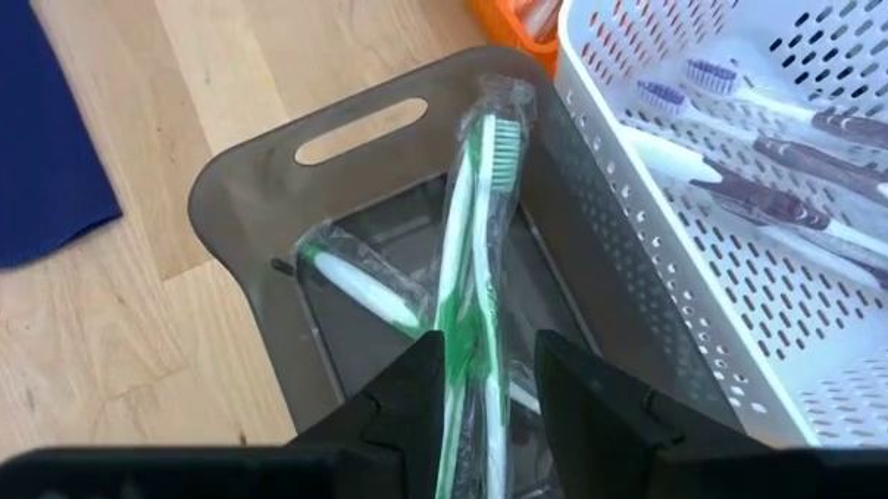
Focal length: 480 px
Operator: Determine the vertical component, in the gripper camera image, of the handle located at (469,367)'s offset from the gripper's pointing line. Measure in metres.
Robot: down by 0.056 m
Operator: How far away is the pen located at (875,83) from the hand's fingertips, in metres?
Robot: not visible
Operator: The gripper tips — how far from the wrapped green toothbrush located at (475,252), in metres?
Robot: 0.094 m
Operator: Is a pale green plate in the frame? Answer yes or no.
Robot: no
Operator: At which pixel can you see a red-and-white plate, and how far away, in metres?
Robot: not in view
